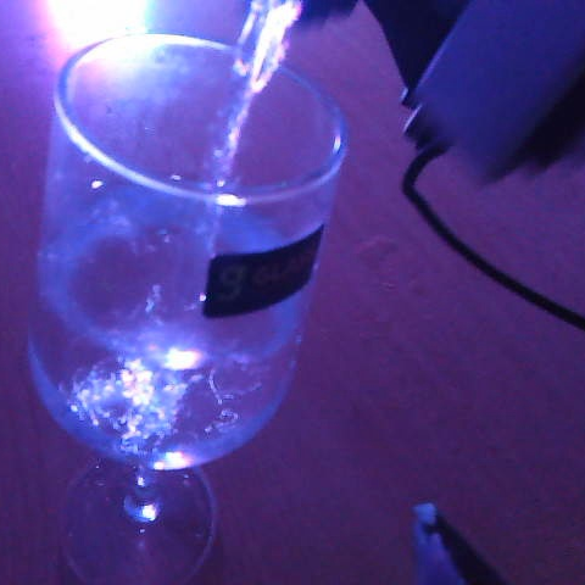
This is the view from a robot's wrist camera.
Q1. Relative to my fingertips, how far to the side is the dark sticker?
A1. Right by 1.1 centimeters.

Q2. how far do I still have to push forward to be even with the dark sticker
A2. 2.8 centimeters.

Q3. Which vertical way does the arm shift, in its camera's picture, to aim straight at the dark sticker?
A3. Up.

